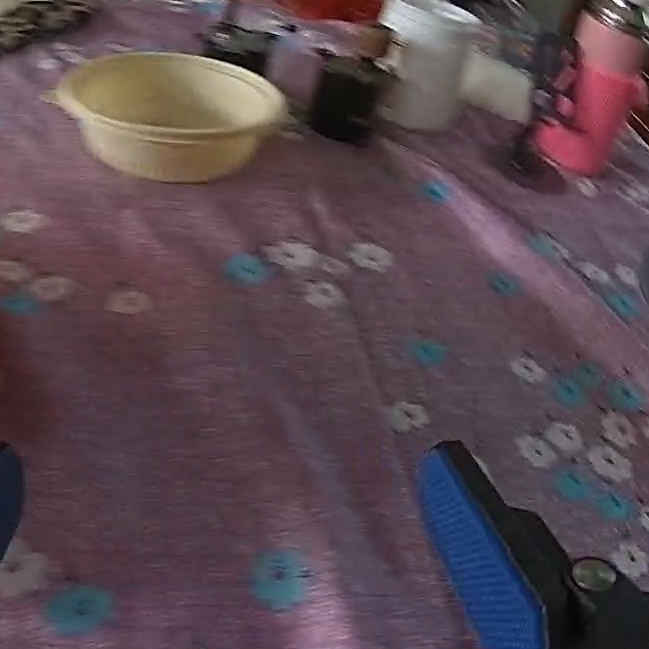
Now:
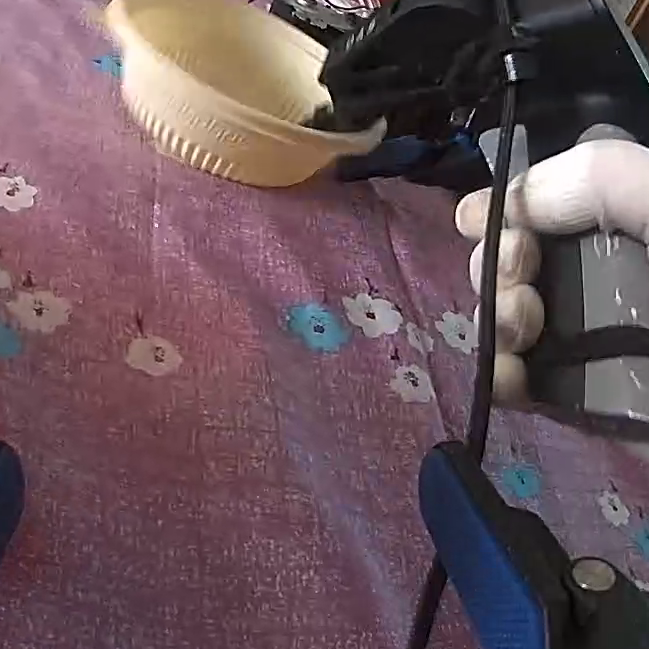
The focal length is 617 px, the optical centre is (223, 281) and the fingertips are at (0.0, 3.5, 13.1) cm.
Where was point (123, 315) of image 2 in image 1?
[108, 282]
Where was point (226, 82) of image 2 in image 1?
[163, 118]
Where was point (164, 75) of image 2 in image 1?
[111, 129]
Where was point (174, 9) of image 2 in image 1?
[114, 76]
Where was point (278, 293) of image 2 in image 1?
[218, 251]
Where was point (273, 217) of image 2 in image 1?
[213, 201]
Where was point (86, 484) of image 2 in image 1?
[87, 379]
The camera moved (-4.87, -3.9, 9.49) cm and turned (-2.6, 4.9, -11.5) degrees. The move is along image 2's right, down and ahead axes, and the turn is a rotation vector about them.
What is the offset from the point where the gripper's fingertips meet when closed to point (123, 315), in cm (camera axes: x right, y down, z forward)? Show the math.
Same point in image 1: (108, 282)
Lens distortion: small
Corrected for the turn = (108, 282) rotated by (2.6, -4.9, 11.5) degrees = (57, 225)
Disparity in y = 225 - 315 = -90 px
Pixels from centre = 225 - 281 = -56 px
Depth = (focal length × move down - pixels from centre × move ahead) / disparity = (617 × (-3.9) - (-56) × 9.49) / (-90) = (-2406.3 - (-531.44)) / (-90) = -1874.86 / (-90) = 20.8 cm
Right of the camera = (x - centre x) × depth / focal length = (123 - 223) × 20.8 / 617 = -3.4 cm
Down from the camera = (y - centre y) × depth / focal length = (315 - 281) × 20.8 / 617 = 1.1 cm
Offset = (right, down, depth) - fingertips = (-3.4, 1.1, 20.8) - (0.0, 3.5, 13.1) = (-3.4, -2.4, 7.7) cm
Between the fingers? no
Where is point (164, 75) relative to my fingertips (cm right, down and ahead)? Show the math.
Same point in image 1: (111, 129)
Lens distortion: small
Corrected for the turn = (111, 129) rotated by (2.6, -4.9, 11.5) degrees = (91, 71)
Disparity in x = 91 - 164 = -73 px
Pixels from centre = 91 - 223 = -132 px
Depth = (focal length × move right - pixels from centre × move ahead) / disparity = (617 × (-4.87) - (-132) × 9.49) / (-73) = (-3004.79 - (-1252.68)) / (-73) = -1752.11 / (-73) = 24.0 cm
Right of the camera ≈ -2.4 cm
Down from the camera ≈ -8.4 cm
Offset = (right, down, depth) - fingertips = (-2.4, -8.4, 24.0) - (0.0, 3.5, 13.1) = (-2.4, -11.9, 10.9) cm
Between the fingers? no
